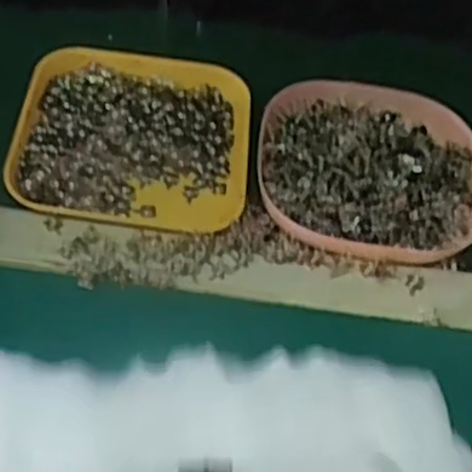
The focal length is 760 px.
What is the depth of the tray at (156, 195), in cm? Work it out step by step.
Edge pixels: (10, 141), (250, 141)
Physical size ~ 15.7 cm
Apparent size = 250 - 10 = 240 px
Distance = focal length * physical size / apparent size = 760 * 15.7 / 240 = 49.7 cm
